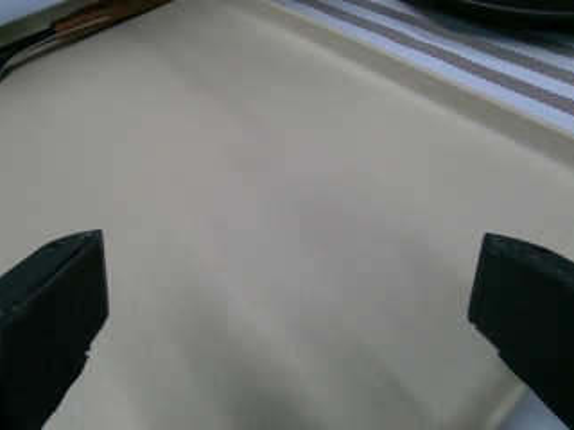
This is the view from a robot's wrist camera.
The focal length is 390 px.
does the spot at (268,167) sit closer to the lens than the spot at (295,382) does
(yes/no)
=> no
does the spot at (81,133) sit further than 49 centimetres away from the lens
(yes/no)
=> no
What's the distance to the spot at (320,285) from the camera position, in cm?
=> 14.9 centimetres
